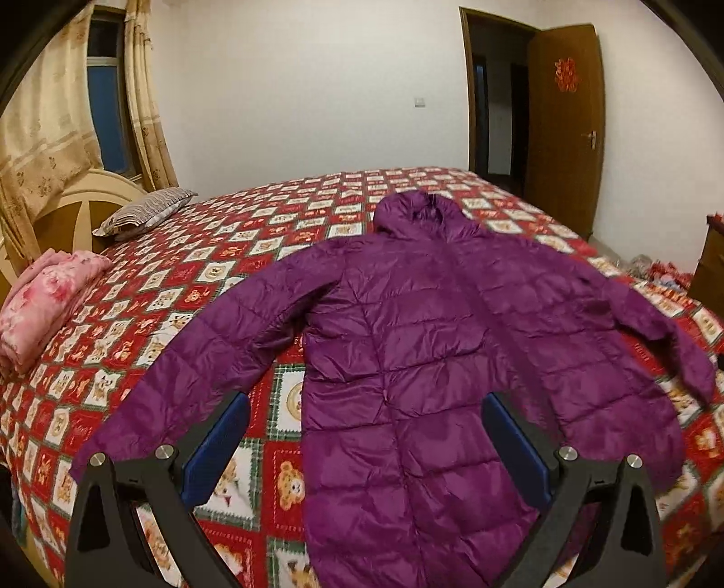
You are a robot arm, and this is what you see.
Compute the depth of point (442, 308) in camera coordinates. 34.1 centimetres
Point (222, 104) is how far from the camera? 155.6 centimetres
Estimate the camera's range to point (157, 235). 91.5 centimetres
